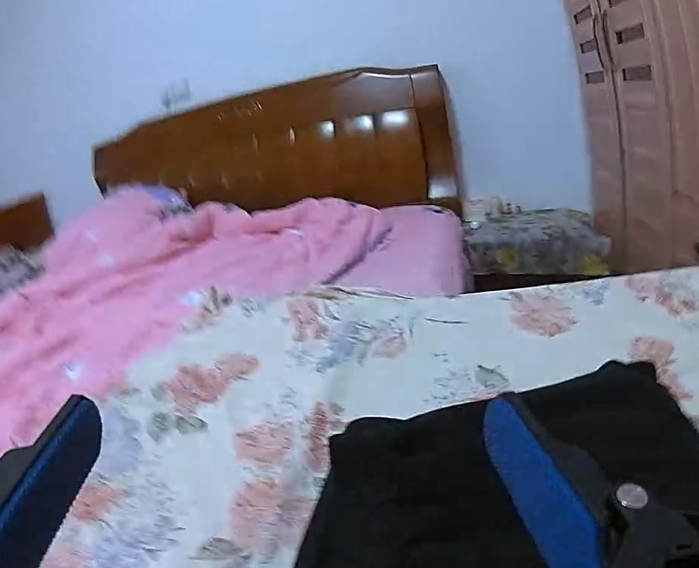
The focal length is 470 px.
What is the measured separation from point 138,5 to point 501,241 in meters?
2.097

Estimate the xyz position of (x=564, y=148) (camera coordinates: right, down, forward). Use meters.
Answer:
(0.944, -0.571, 1.806)

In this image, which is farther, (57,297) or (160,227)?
(160,227)

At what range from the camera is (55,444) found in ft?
0.258

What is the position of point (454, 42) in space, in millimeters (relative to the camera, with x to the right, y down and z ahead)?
(466, -1004, 1744)

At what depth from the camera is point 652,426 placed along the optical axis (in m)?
0.289

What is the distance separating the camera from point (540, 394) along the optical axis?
355mm

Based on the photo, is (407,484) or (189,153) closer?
(407,484)

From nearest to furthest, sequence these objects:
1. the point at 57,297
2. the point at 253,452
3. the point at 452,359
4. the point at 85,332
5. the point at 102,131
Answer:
the point at 253,452
the point at 452,359
the point at 85,332
the point at 57,297
the point at 102,131

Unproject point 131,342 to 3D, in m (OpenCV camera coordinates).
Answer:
(-0.412, 0.115, 0.813)

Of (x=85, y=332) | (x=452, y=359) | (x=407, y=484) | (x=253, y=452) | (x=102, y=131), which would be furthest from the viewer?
(x=102, y=131)

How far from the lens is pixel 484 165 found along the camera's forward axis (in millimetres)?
1915

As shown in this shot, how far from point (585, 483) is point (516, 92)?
6.571 feet

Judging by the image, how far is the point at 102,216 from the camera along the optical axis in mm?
1670

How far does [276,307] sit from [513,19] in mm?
1660

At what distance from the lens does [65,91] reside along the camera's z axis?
217.1 cm

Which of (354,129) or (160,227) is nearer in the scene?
(160,227)

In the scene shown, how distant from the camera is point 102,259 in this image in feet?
4.351

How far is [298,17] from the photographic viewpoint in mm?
1830

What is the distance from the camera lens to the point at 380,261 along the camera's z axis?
4.212ft

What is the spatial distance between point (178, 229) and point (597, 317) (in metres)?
1.331

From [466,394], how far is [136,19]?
7.958ft

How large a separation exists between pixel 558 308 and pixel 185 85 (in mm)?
2068
